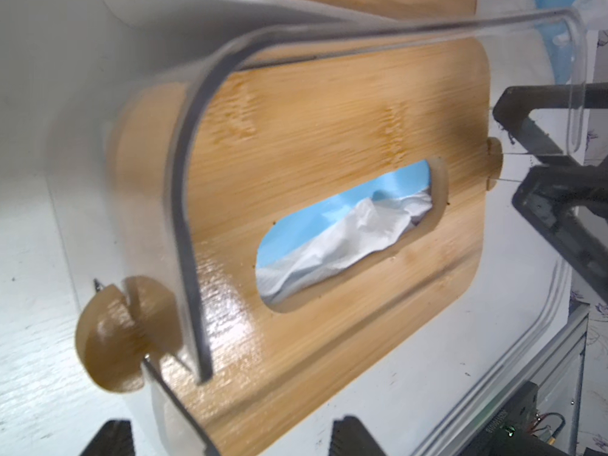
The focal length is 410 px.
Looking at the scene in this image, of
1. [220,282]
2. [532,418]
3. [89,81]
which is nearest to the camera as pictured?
[220,282]

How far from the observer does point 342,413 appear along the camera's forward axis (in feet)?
0.971

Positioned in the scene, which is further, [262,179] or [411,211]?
[411,211]

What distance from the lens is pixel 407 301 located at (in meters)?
0.171

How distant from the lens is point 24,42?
12.2 cm

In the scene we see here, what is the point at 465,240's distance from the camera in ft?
0.635

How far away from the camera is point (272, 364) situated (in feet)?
0.415

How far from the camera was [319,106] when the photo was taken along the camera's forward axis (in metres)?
0.121

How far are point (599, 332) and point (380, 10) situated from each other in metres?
0.732

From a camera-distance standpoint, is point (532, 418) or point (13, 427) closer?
point (13, 427)

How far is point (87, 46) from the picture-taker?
0.137 m

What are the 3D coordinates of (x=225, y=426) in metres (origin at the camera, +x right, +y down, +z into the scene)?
(-0.024, 0.053, 0.118)

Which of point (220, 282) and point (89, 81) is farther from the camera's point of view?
point (89, 81)

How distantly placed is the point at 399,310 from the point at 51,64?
15.5cm

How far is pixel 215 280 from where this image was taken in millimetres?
107

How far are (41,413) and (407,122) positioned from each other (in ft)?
0.567

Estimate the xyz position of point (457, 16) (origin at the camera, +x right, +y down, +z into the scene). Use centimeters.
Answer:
(7.0, -9.5, 20.5)

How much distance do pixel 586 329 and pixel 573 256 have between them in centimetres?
67.5

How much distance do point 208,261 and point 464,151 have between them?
0.409 feet

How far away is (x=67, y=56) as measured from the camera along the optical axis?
0.133 metres

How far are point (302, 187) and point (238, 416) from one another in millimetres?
66

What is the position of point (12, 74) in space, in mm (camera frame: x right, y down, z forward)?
(-99, -49, 122)

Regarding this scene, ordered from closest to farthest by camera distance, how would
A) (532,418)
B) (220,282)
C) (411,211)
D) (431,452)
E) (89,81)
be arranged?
(220,282) < (89,81) < (411,211) < (431,452) < (532,418)
